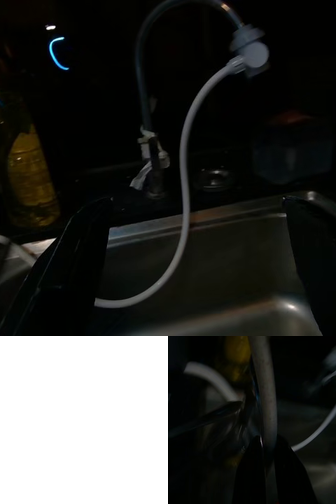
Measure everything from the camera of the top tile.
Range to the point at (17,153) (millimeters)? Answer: roughly 426 millimeters
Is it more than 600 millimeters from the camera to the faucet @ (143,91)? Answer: no
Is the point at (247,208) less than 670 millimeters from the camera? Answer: yes
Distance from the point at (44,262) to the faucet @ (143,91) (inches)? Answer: roughly 14.6 inches
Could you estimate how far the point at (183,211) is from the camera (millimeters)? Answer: roughly 436 millimeters
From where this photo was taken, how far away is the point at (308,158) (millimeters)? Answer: roughly 475 millimeters
